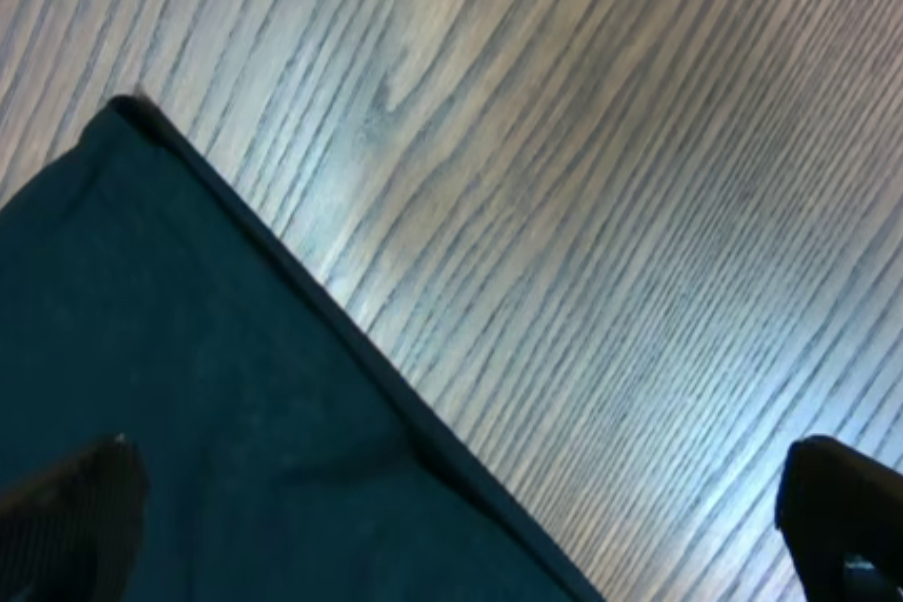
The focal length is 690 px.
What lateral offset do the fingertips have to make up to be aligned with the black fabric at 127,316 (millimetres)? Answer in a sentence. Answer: For the fingers to line up with the black fabric at 127,316, the hand should shift 115 mm to the left.
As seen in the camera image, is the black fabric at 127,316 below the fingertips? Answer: No.
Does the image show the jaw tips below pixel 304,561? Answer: No.
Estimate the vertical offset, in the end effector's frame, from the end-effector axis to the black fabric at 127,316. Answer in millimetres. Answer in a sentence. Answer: The up/down offset of the black fabric at 127,316 from the tool axis, in gripper coordinates, is 55 mm down.
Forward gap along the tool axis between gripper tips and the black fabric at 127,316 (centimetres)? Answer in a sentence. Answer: The forward offset of the black fabric at 127,316 from the gripper's fingertips along the tool axis is 12.5 cm.
